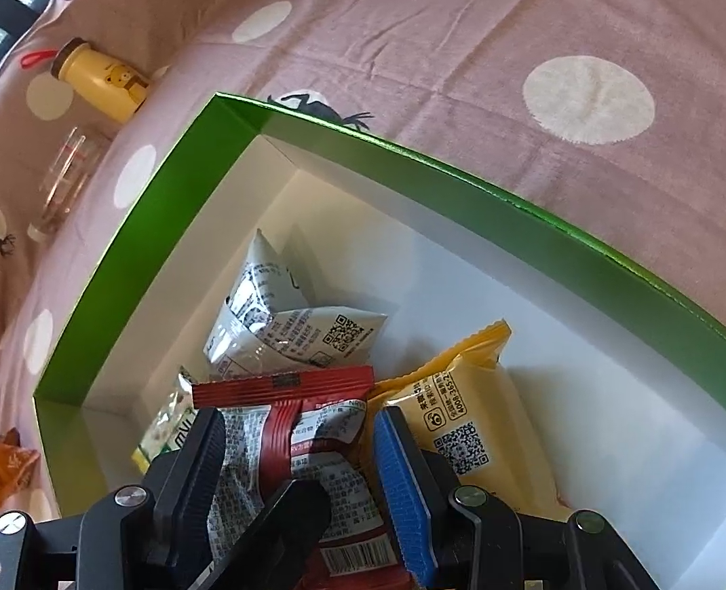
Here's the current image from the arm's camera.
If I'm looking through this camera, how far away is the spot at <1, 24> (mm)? 617
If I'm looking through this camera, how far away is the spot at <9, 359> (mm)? 377
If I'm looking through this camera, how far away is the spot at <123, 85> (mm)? 400
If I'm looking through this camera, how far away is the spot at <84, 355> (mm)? 198
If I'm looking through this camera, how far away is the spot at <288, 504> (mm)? 90
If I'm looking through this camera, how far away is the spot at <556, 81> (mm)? 187
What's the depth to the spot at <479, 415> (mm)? 119
